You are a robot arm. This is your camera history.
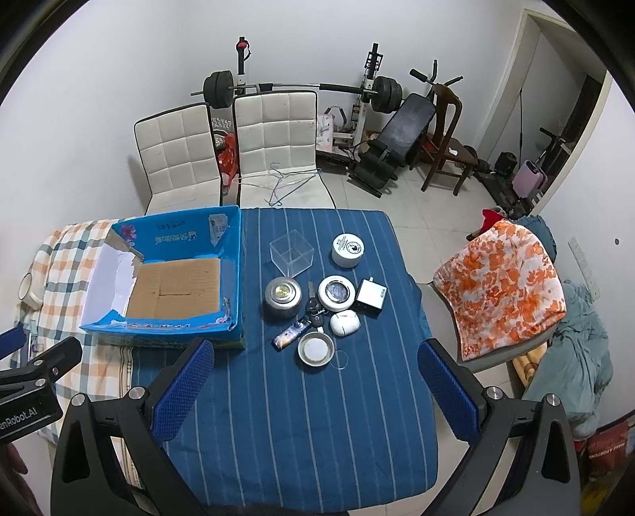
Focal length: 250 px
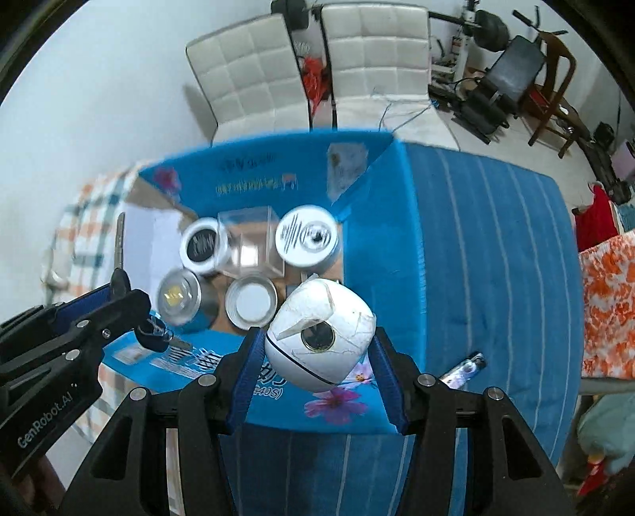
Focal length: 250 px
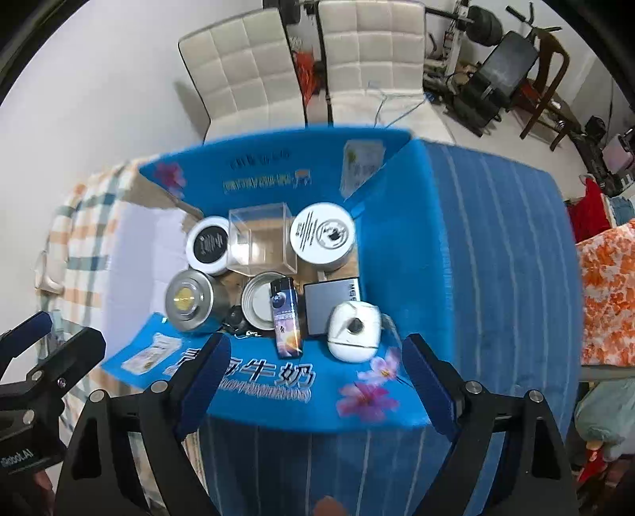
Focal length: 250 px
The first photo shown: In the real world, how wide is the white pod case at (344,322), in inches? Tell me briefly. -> Maybe 2.2 in.
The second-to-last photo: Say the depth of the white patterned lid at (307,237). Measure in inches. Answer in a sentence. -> It's about 10.0 in away.
